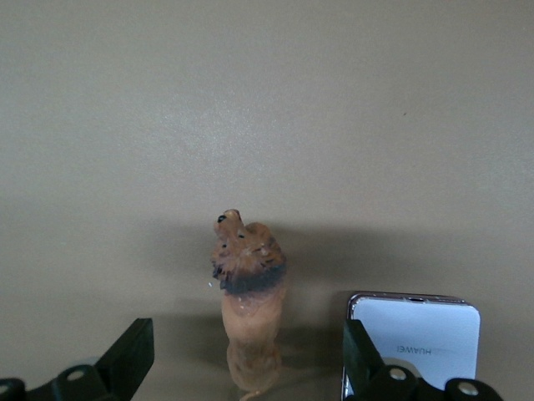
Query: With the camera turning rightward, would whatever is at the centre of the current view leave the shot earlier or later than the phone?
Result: Earlier
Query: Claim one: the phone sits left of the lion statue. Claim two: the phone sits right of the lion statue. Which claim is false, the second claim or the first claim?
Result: The first claim
